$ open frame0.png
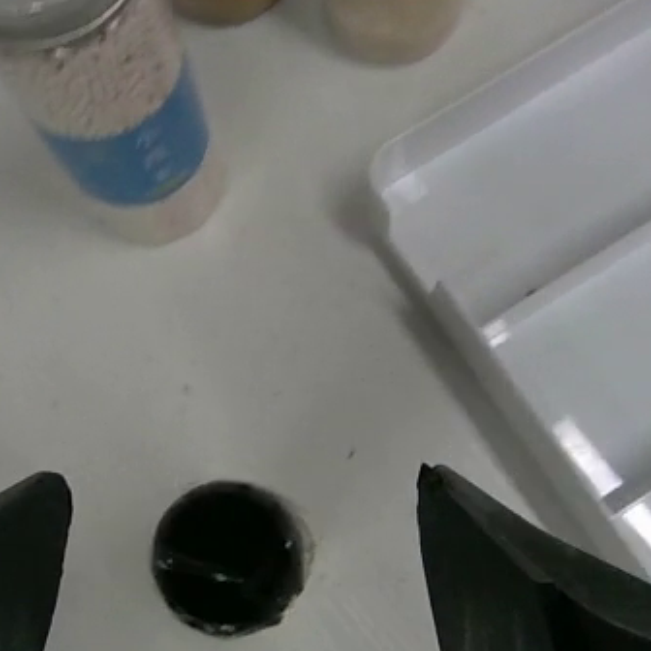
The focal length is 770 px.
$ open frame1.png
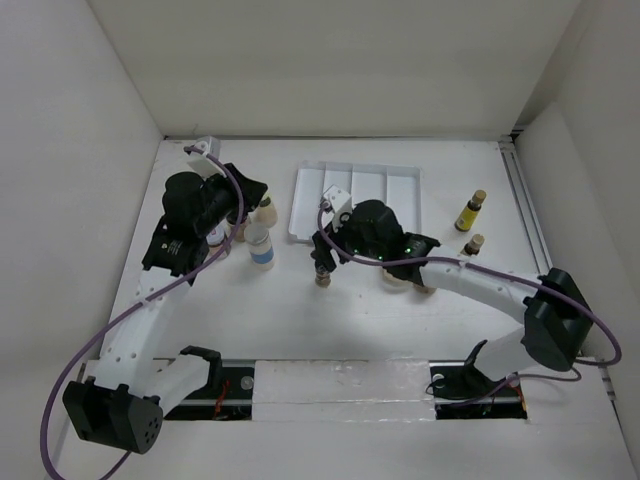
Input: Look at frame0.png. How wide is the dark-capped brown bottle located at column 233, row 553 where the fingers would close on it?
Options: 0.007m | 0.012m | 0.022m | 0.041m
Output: 0.041m
